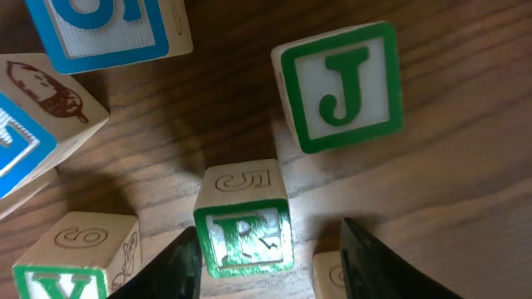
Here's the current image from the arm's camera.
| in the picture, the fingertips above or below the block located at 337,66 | below |
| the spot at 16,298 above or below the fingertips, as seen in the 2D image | below |
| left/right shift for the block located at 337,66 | right 0.02 metres |
